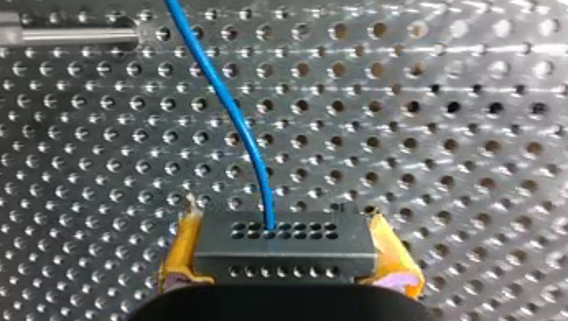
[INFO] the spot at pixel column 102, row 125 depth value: 30.8 centimeters
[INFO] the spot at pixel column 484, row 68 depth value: 25.0 centimeters
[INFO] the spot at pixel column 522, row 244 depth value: 26.9 centimeters
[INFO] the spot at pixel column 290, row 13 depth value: 26.4 centimeters
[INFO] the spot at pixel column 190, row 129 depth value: 29.5 centimeters
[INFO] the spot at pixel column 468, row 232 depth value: 27.3 centimeters
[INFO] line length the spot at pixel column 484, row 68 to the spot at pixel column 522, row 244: 9.7 centimeters
